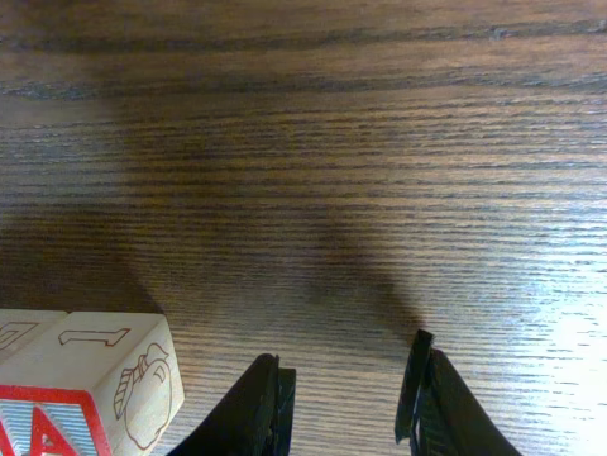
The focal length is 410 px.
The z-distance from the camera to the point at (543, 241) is 9 cm.
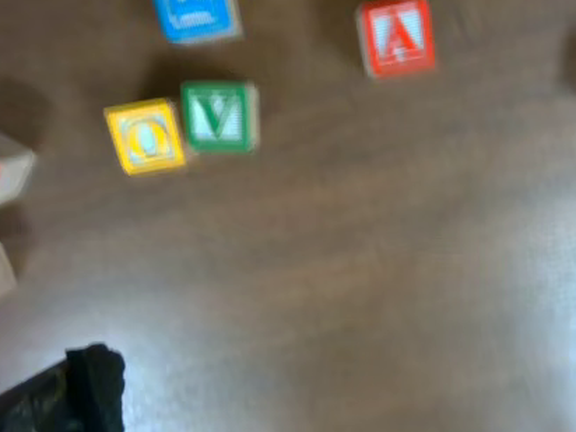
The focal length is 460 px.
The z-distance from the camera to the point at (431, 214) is 26 cm.
